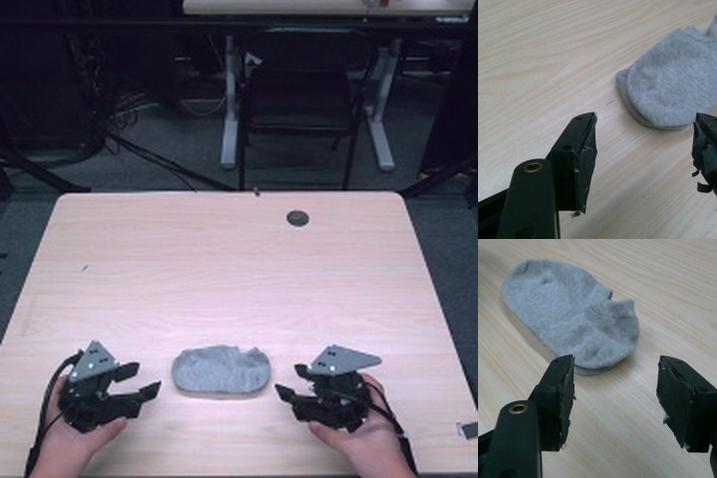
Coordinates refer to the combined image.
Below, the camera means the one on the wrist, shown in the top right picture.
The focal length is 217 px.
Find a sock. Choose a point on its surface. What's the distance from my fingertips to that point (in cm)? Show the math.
Where the fingertips would meet: at (645, 134), depth ≈ 11.4 cm
Sock: at (692, 82), depth ≈ 19.1 cm
Ahead = object depth - fingertip depth = 19.1 - 11.4 = 7.7 cm
Right of the fingertips ≈ 4.8 cm
Down from the fingertips ≈ -4.1 cm
Total distance = √(ahead² + right² + down²) = √(7.7² + 4.8² + (-4.1)²) = 10.0 cm
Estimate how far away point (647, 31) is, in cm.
24.0
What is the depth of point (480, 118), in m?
0.16
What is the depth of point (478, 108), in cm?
16.4
